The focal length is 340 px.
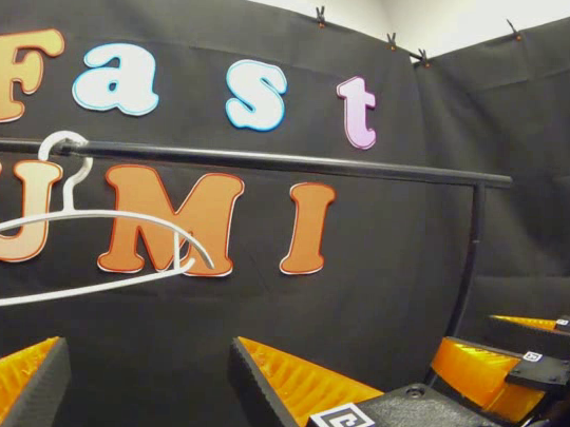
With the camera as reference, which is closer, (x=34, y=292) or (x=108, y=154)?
(x=108, y=154)

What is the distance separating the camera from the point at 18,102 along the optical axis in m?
0.581

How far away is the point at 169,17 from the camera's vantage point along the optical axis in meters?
0.741

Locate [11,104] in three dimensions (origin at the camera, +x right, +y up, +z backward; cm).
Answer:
(-63.8, 29.8, -57.0)

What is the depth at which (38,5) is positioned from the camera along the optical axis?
0.558m

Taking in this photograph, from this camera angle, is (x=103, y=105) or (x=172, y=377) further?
(x=172, y=377)

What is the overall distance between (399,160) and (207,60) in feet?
2.417

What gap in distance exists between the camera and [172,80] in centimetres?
75.6

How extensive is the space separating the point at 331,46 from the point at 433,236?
83.9 centimetres

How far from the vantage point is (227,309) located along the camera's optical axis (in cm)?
89.6

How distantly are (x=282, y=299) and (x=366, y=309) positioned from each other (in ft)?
1.150

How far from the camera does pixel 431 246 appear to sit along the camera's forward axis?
4.025 ft

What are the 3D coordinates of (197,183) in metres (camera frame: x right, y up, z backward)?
(-0.212, 0.082, -0.802)

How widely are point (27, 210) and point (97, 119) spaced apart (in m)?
0.312

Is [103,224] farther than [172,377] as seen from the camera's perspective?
No

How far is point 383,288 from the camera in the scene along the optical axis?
114.1 centimetres

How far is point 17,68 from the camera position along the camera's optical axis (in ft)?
1.841

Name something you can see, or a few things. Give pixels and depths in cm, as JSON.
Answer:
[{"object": "black rail", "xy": [217, 158], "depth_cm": 30.4}]
